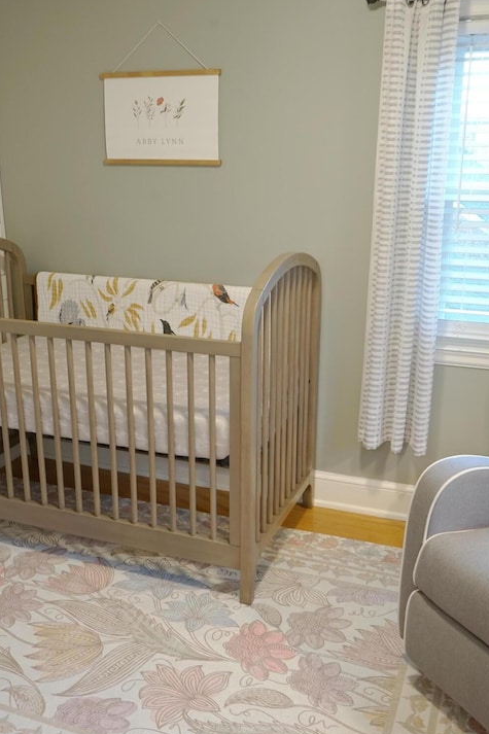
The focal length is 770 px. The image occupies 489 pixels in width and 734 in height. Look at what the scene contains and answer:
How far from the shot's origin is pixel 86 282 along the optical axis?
10.6ft

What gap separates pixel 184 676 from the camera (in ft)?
7.14

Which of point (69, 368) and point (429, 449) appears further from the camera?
point (429, 449)

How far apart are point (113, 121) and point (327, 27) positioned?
92cm

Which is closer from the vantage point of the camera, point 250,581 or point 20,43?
point 250,581

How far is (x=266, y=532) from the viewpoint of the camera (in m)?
2.59

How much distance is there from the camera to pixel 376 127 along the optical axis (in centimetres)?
278

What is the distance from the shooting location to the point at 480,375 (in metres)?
2.88

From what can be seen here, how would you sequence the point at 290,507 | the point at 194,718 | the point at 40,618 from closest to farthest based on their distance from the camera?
1. the point at 194,718
2. the point at 40,618
3. the point at 290,507

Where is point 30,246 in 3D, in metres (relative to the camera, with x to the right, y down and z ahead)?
(-0.95, -0.53, 3.40)

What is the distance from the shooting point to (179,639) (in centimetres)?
233

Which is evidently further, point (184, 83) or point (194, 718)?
point (184, 83)

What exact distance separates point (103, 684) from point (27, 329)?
3.71 ft

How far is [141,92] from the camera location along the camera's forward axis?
303cm

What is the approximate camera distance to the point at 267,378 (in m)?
2.43

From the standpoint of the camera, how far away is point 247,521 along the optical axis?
242cm

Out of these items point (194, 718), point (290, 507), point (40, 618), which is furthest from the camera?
point (290, 507)

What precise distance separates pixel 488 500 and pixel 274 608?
2.64ft

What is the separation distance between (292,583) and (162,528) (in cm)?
48

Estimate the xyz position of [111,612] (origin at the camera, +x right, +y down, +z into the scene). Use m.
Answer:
(-0.43, 0.78, 2.46)

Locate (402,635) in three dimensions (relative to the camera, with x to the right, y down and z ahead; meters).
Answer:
(0.45, 0.78, 2.26)

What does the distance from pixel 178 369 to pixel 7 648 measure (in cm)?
115

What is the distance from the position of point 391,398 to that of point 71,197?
1.58 metres
